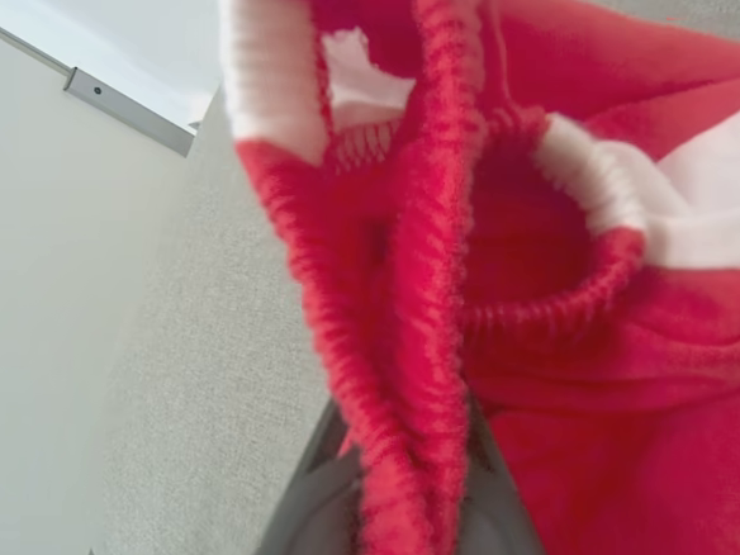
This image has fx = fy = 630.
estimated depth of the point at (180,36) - 79.9 centimeters
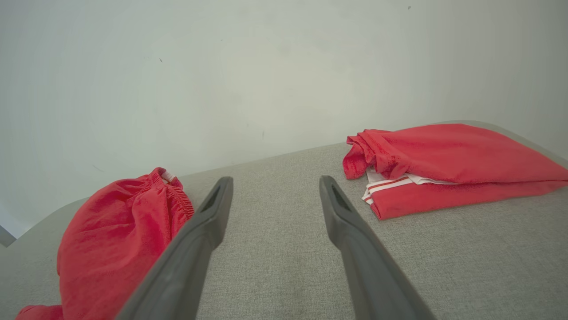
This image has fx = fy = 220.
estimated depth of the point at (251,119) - 55.2 centimeters
